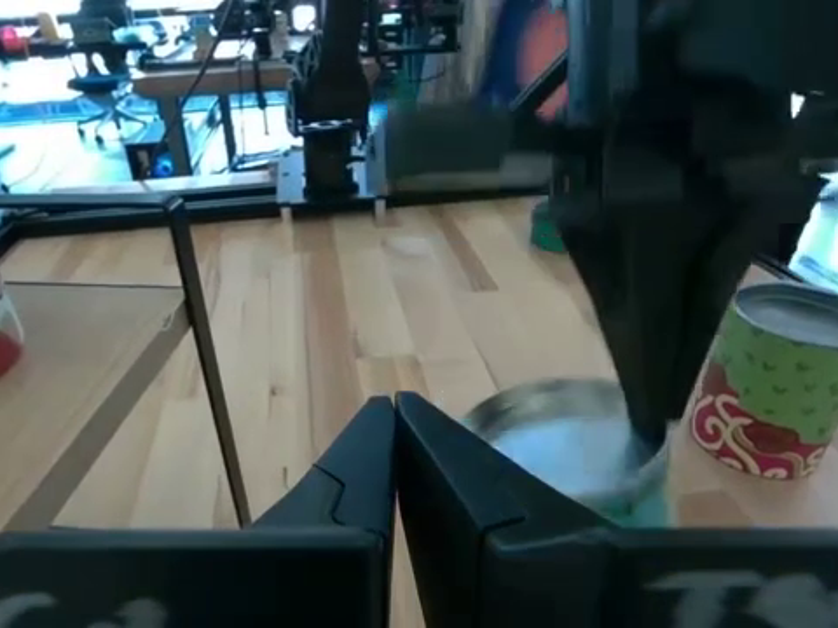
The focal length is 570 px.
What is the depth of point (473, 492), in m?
0.066
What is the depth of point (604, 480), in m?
0.170
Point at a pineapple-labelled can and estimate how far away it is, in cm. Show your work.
Pixel: (803, 337)
Opposite edges: (734, 468), (823, 290)
Apparent span = sqrt((823 - 734)^2 + (468 - 290)^2) = 199 px
Physical span: about 10.2 cm
Depth = focal length * physical span / apparent span = 570 * 10.2 / 199 = 29.2 cm
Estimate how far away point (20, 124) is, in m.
3.698
